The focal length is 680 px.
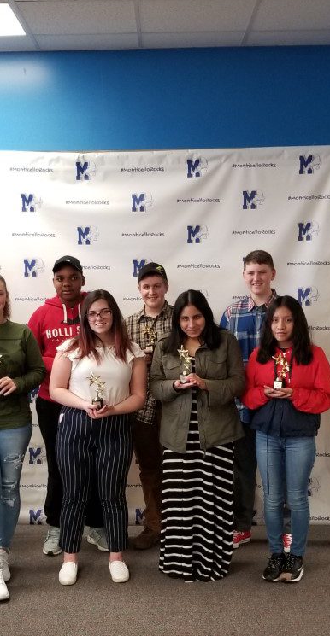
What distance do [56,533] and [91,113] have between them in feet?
8.90

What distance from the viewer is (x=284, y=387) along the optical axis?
11.8 ft

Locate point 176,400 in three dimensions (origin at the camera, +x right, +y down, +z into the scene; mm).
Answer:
(62, 445, 3619)

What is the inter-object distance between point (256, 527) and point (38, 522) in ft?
4.83

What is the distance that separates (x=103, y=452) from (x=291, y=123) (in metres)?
2.51

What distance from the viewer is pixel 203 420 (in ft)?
11.6

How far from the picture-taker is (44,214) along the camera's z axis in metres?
4.36

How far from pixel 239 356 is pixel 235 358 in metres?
0.04

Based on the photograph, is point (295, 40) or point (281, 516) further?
point (295, 40)

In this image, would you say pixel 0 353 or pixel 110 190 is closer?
pixel 0 353

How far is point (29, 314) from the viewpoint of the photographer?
4342 millimetres

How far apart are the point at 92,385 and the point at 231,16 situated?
7.55ft

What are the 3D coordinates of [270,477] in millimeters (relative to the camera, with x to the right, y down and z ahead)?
(572, 867, 3646)

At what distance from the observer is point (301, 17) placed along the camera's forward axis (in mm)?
4164

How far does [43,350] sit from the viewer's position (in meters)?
4.09

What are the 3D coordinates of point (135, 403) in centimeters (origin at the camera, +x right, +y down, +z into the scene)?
(-16, 45, 357)

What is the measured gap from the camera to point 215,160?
435 cm

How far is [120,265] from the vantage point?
14.3 ft

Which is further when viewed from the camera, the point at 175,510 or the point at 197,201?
the point at 197,201

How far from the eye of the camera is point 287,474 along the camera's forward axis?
11.9 ft

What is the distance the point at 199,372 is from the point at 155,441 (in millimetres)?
690
